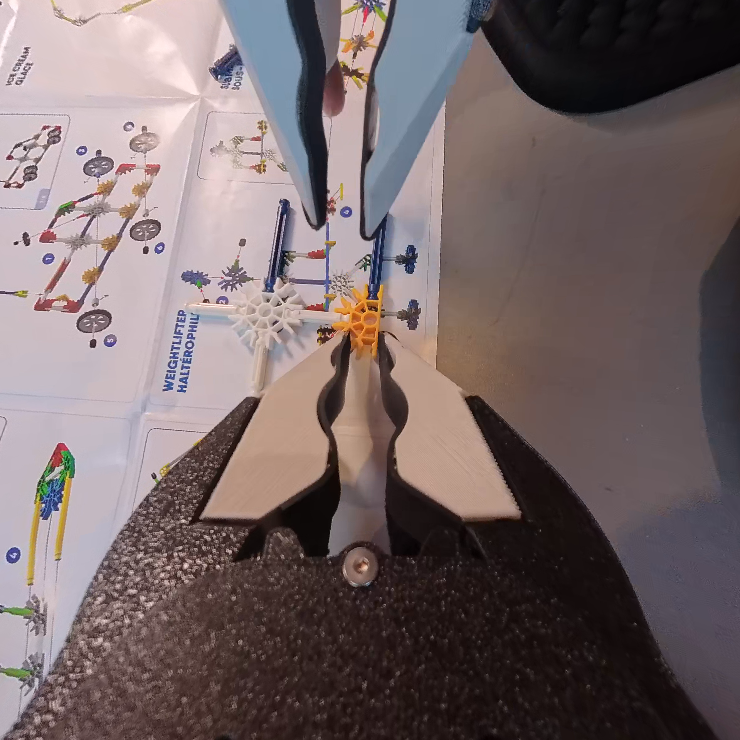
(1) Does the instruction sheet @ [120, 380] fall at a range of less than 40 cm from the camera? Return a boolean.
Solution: true
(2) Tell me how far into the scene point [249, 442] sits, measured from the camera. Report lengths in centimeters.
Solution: Roughly 8.1 cm from the viewpoint.
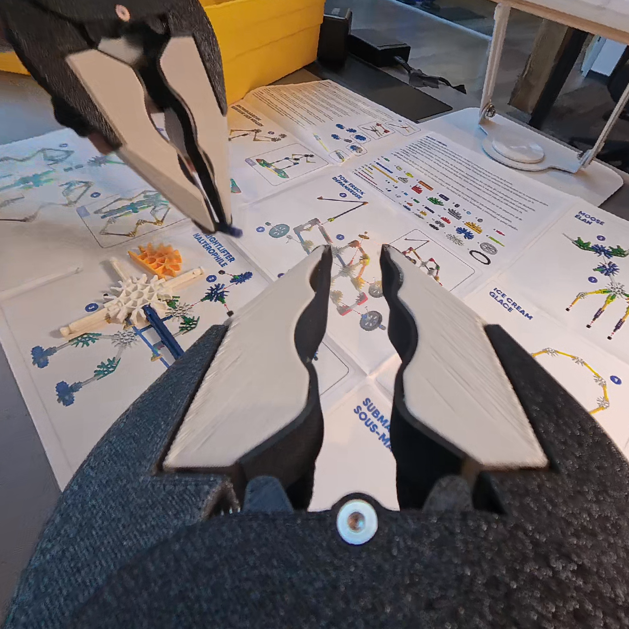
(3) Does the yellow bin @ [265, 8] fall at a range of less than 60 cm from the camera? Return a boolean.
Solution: true
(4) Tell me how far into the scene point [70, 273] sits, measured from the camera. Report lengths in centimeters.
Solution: Roughly 26.6 cm from the viewpoint.
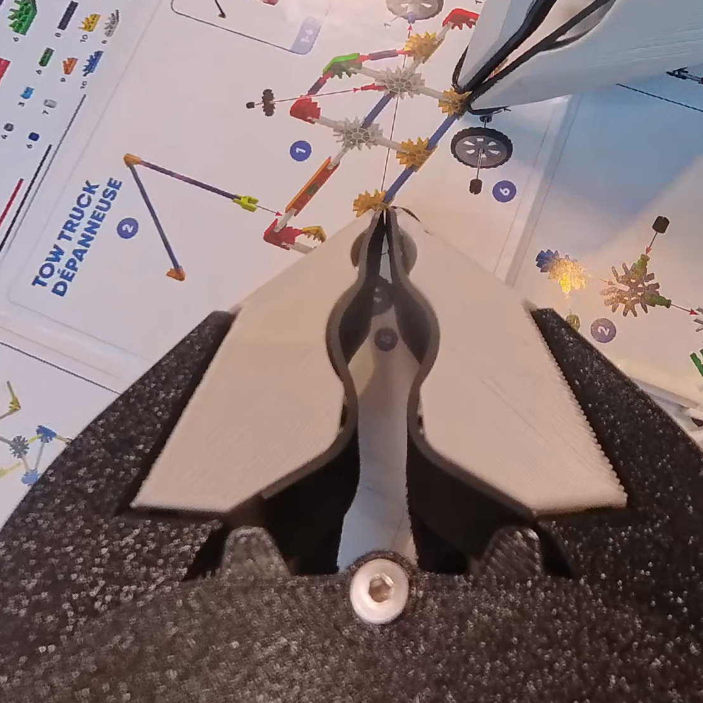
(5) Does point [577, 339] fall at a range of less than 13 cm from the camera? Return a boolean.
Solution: true
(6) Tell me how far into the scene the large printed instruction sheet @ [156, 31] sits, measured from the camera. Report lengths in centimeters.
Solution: Roughly 16.1 cm from the viewpoint.
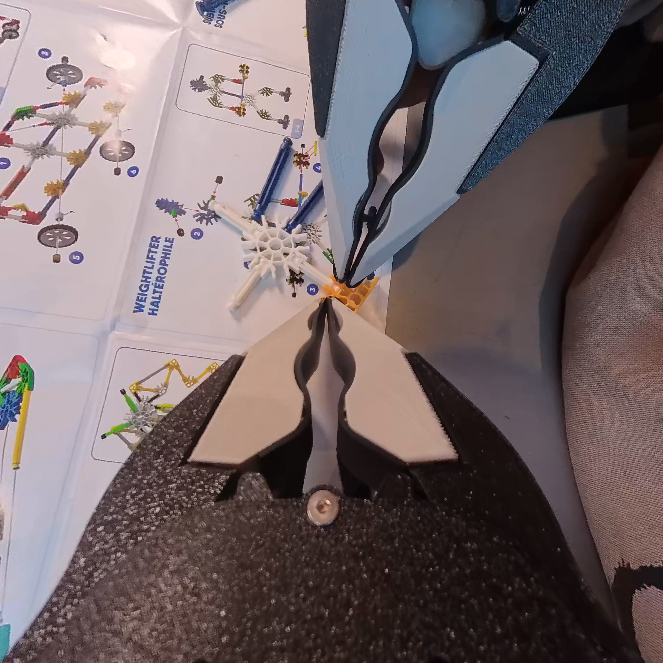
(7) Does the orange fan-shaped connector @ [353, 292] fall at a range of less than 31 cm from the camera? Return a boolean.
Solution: true
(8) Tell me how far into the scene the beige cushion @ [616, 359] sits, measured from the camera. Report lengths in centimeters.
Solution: Roughly 14.0 cm from the viewpoint.
